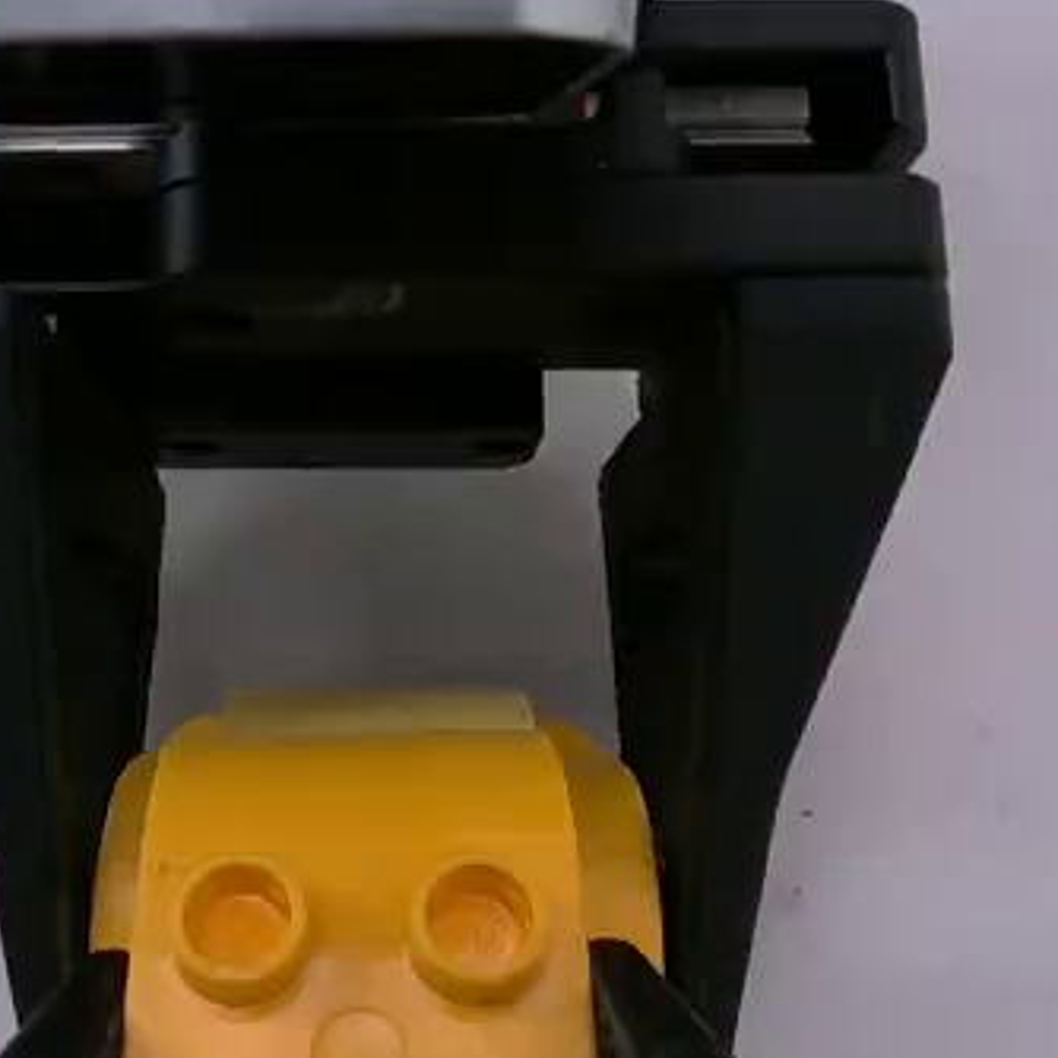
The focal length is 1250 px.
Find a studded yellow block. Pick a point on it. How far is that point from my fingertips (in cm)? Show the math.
Where the fingertips would meet: pixel (374, 1018), depth ~ 9.5 cm
Studded yellow block: pixel (356, 888), depth ~ 9.0 cm
Ahead = object depth - fingertip depth = 9.0 - 9.5 = -0.5 cm
Right of the fingertips ~ -0.1 cm
Down from the fingertips ~ -1.1 cm
Total distance = sqrt(ahead**2 + right**2 + down**2) = sqrt((-0.5)**2 + (-0.1)**2 + (-1.1)**2) = 1.2 cm
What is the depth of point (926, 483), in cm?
18.7
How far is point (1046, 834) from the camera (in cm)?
15.2
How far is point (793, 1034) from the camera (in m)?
0.14
